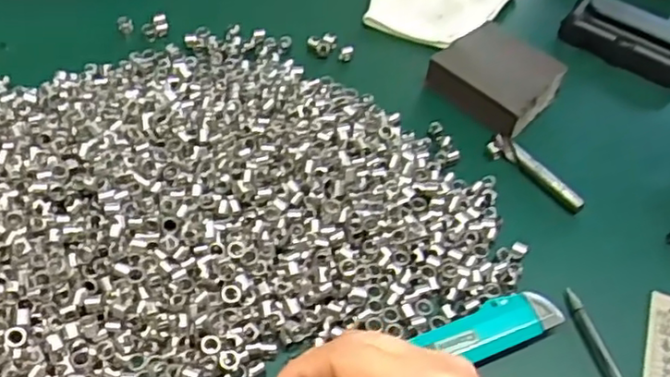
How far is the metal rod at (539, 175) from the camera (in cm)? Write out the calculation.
Opposite edges: (495, 137), (581, 209)
Actual span: about 7.6 cm
Span in the image = sqrt((581 - 495)^2 + (209 - 137)^2) = 112 px
Focal length: about 650 px
Distance = focal length * actual span / span in the image = 650 * 7.6 / 112 = 44.1 cm
